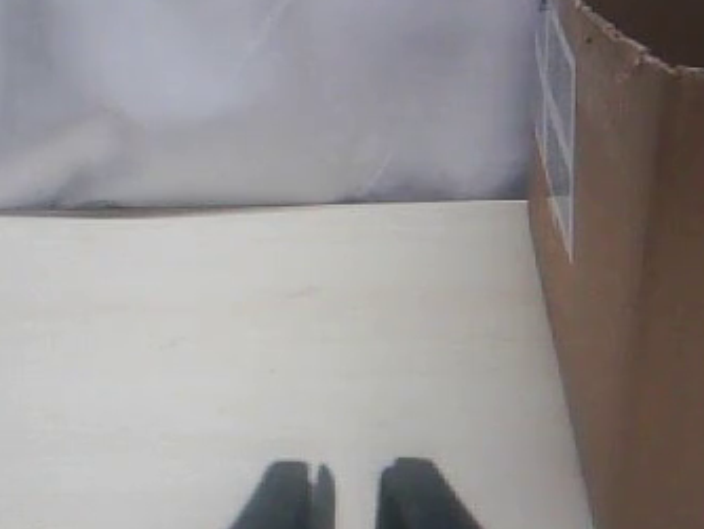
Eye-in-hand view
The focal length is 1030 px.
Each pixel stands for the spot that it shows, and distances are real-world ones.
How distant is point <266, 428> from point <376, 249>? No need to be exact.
The 3D distance between point <376, 249> and point <266, 428> comes to 0.19 meters.
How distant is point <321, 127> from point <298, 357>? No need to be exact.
The 3D distance between point <298, 357> and point <321, 127> comes to 0.20 meters.
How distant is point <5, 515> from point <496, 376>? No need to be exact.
The 3D distance between point <496, 376> and point <5, 515> comes to 0.23 meters.
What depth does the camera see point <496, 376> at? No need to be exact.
The distance from the camera to point <496, 376> is 0.50 meters.
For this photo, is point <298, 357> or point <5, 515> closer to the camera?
Weighing point <298, 357> against point <5, 515> for camera distance, the nearer is point <5, 515>.
